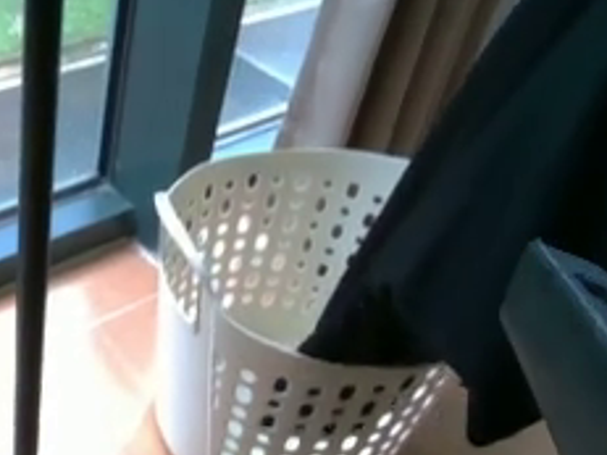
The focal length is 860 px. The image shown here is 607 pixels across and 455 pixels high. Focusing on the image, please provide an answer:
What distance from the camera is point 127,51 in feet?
4.342

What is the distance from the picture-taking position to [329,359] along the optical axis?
2.908 ft

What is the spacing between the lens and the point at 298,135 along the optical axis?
1.373m

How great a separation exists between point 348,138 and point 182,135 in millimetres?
255

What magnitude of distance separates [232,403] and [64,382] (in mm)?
412

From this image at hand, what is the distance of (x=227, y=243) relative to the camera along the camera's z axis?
122.3cm

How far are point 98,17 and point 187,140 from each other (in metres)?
0.225

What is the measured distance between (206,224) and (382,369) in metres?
0.379

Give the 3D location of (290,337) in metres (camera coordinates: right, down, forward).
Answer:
(-0.023, 0.168, 1.306)

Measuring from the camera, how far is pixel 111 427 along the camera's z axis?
1193 mm

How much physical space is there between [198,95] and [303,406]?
537mm

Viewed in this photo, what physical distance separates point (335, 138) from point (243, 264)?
0.251m

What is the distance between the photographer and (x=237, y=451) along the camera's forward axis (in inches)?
39.15

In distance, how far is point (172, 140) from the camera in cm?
132.4

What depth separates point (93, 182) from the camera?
1443 millimetres

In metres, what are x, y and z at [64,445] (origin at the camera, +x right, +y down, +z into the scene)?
(-0.334, 0.307, 1.150)

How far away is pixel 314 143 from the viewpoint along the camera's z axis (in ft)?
4.498

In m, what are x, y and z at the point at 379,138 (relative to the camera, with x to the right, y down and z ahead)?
(0.109, -0.134, 1.383)
